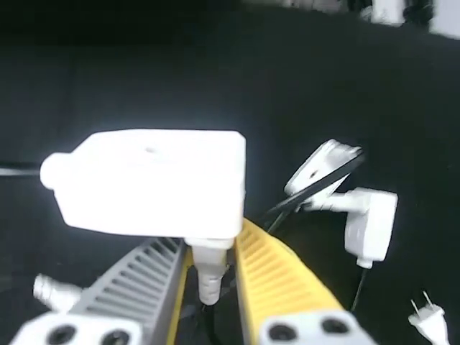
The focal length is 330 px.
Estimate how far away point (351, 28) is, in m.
0.287
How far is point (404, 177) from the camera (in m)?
0.268
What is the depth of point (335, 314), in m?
0.079
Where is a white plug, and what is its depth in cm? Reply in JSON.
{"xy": [427, 319], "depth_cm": 24.8}
